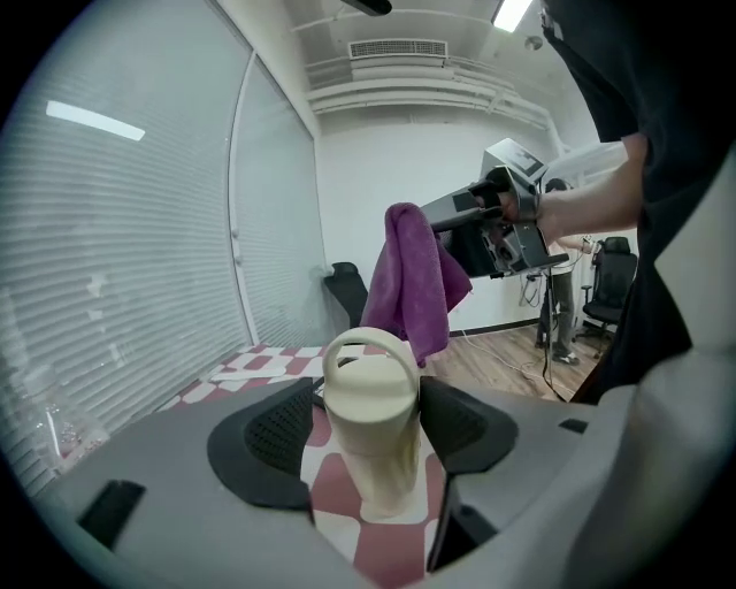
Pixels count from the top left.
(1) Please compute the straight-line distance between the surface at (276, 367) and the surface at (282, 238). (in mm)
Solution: 769
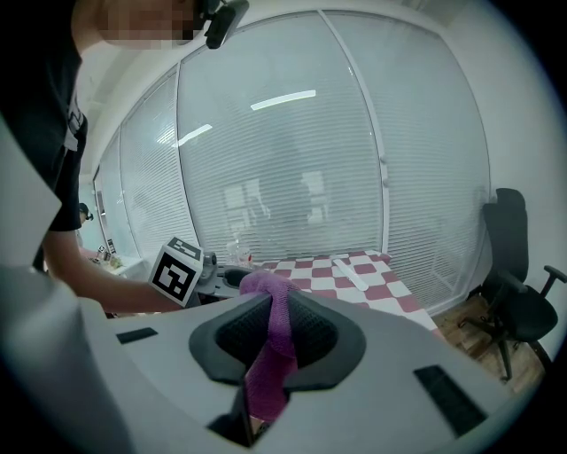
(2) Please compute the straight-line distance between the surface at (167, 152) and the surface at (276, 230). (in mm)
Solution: 937
